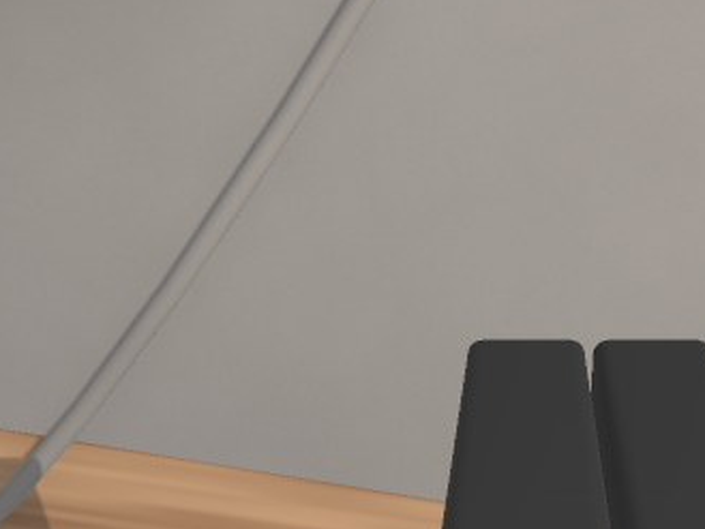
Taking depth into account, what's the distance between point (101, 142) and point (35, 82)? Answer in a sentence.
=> I get 15 millimetres.
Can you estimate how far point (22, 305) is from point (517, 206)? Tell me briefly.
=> roughly 92 millimetres
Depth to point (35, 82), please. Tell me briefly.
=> Roughly 215 millimetres.
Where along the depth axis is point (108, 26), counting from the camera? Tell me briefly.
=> Somewhere near 210 millimetres.
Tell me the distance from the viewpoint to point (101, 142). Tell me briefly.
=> Roughly 217 millimetres.
